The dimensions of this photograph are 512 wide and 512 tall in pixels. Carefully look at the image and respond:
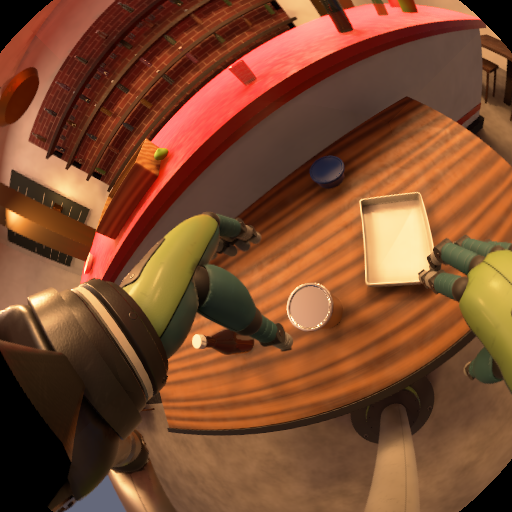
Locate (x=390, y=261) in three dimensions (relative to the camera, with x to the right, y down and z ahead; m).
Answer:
(0.308, 0.013, 0.378)

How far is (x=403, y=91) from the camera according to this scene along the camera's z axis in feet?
1.654

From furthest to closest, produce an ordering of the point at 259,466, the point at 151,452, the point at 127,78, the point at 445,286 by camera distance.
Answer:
the point at 151,452
the point at 127,78
the point at 259,466
the point at 445,286

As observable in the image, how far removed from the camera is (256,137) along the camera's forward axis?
60.7 centimetres

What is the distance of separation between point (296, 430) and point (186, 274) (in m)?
1.571

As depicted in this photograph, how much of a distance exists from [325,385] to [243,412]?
0.877 ft

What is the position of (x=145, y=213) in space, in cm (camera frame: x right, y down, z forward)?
(-37.6, -14.5, 58.7)

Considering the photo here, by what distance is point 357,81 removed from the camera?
0.474 m

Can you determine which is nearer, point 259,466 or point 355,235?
point 355,235

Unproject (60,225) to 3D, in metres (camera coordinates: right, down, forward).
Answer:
(-2.160, -0.337, 1.390)

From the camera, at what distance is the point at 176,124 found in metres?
0.983

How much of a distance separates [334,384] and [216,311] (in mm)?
423

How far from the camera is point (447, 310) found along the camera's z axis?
266 mm

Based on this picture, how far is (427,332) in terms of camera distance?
0.281 m

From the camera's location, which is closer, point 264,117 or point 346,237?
point 346,237

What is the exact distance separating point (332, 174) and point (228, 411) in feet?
2.552

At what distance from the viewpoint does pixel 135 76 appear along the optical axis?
1.377m

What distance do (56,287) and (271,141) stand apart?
5519 mm

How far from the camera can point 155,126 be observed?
2.059 metres

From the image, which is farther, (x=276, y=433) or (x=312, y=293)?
(x=276, y=433)

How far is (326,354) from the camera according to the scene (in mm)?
399

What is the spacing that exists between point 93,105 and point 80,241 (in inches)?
71.84

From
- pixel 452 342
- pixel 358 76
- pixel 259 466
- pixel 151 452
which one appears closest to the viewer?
pixel 452 342
